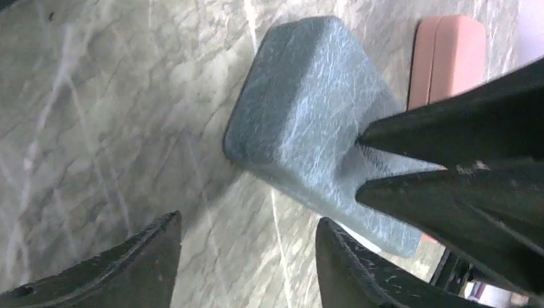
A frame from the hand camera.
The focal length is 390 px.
Given the spot at pixel x=102, y=240 and the pink case seen at x=446, y=51, the farther one from the lens is the pink case seen at x=446, y=51.
Given the spot at pixel x=271, y=155 and the spot at pixel x=17, y=164, the farther one from the lens is the spot at pixel x=271, y=155.
Given the spot at pixel x=452, y=33 and the spot at pixel x=135, y=80, the farther one from the lens is the spot at pixel x=452, y=33.
